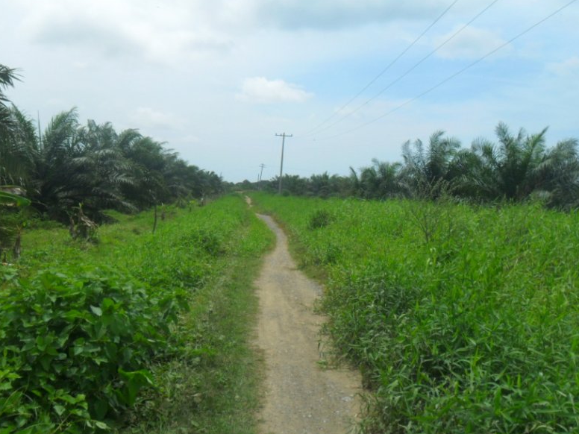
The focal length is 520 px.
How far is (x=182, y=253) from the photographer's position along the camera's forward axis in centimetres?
1013

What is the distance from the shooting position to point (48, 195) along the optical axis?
1796 centimetres

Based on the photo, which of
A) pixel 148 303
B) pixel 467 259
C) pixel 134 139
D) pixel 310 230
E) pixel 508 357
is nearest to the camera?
pixel 508 357

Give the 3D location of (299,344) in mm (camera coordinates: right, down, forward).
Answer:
(121, 1528, 6281)

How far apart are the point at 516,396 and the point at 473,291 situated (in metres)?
1.97

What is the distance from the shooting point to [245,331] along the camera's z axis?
21.7ft

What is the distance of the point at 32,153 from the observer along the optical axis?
14.3m

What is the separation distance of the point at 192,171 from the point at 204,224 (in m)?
30.8

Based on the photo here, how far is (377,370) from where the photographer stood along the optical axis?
187 inches

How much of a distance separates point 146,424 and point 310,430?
126 cm

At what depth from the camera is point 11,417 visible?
313 centimetres

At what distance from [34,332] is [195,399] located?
1.41 metres

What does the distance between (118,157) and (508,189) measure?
580 inches

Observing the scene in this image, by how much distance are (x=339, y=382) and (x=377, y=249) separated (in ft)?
12.7

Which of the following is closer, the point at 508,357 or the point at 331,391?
the point at 508,357

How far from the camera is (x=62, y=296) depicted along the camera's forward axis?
3790mm

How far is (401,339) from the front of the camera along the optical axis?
4.72m

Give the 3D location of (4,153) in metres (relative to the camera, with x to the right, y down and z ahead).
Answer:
(-5.51, -1.23, 10.11)

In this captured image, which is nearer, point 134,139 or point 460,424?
point 460,424

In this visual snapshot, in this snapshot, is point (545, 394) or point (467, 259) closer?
point (545, 394)

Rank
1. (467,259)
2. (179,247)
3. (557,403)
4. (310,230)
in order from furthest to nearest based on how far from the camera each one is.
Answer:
(310,230)
(179,247)
(467,259)
(557,403)

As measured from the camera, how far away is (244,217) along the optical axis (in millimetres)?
29299

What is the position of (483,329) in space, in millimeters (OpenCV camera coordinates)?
(1554, 904, 4182)
